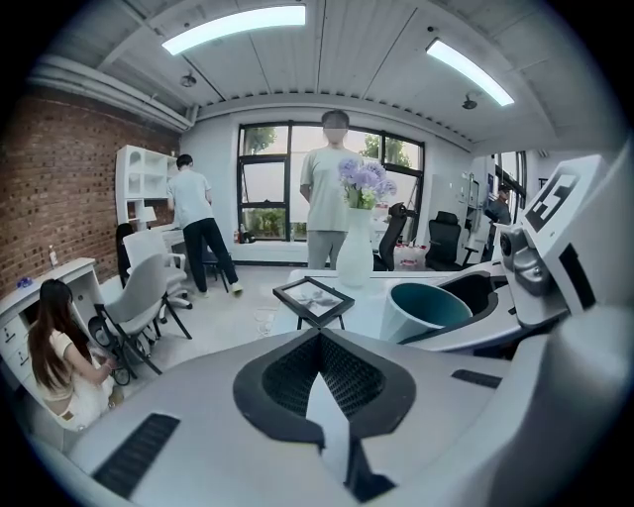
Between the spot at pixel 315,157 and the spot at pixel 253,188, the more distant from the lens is the spot at pixel 253,188.
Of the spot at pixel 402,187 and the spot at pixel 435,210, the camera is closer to the spot at pixel 435,210.
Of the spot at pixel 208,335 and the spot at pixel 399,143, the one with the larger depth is the spot at pixel 399,143.
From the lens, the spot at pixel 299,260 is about 2.58 m away.
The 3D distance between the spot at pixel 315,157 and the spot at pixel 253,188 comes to 1.94 m.
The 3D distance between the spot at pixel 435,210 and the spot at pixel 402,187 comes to 0.77 m.
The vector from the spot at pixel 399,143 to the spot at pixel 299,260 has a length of 2.94 m.
